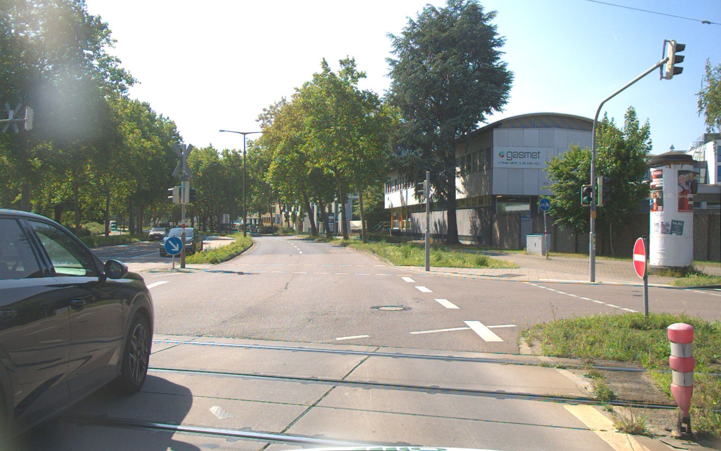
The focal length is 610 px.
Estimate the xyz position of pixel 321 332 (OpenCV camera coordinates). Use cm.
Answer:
(-65, 152, 880)

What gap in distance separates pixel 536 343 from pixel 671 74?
32.2ft

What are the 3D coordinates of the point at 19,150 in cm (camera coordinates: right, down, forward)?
(-2011, -394, 3519)

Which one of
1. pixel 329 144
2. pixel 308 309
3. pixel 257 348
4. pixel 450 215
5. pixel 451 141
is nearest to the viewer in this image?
pixel 257 348

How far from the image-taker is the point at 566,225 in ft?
116

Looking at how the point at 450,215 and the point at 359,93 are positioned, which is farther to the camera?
the point at 450,215

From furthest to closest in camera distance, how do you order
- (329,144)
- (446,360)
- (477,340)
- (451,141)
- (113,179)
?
1. (113,179)
2. (451,141)
3. (329,144)
4. (477,340)
5. (446,360)

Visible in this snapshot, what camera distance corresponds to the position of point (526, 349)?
25.4 ft

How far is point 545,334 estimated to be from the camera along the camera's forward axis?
8.59 meters

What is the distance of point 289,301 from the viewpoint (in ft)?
38.8

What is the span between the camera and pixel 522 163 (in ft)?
148

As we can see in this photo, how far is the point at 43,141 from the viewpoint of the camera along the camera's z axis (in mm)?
41916

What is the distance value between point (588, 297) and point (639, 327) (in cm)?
459

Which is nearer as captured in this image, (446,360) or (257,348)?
(446,360)

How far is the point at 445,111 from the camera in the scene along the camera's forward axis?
45.0 meters

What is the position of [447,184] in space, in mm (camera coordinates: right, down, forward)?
(5885, -2581, 43892)

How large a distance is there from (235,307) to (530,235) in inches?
1022

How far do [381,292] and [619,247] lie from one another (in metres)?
25.9

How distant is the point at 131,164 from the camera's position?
5331 centimetres

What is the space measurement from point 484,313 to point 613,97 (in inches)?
395

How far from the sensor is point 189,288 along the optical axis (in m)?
14.0

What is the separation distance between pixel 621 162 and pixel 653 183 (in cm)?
1065

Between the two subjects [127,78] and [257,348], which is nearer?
[257,348]
